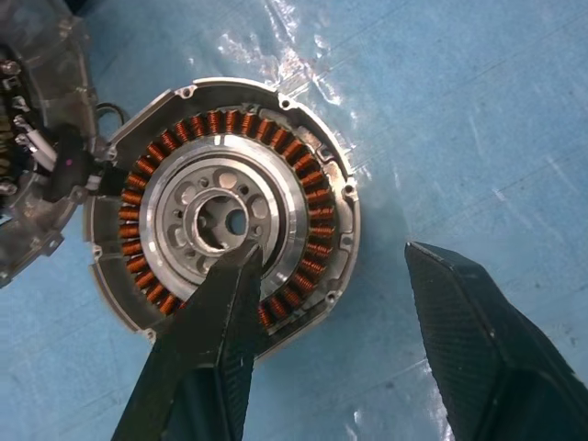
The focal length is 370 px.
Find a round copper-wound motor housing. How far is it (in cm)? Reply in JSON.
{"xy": [230, 163], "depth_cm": 13.0}
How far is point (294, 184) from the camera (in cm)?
12.9
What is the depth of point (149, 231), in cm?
13.4
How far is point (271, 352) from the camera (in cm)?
12.9
